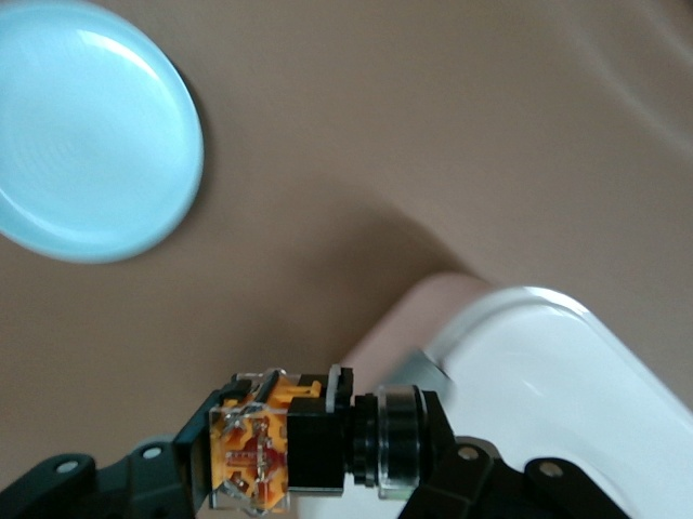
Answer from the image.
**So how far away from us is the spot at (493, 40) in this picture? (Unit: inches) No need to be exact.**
14 inches.

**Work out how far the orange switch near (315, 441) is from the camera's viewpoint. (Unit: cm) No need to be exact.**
13 centimeters.

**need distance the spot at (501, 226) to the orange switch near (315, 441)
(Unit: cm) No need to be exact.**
32 centimeters.

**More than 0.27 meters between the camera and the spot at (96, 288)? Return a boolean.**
True

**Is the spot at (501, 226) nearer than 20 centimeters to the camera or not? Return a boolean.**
False

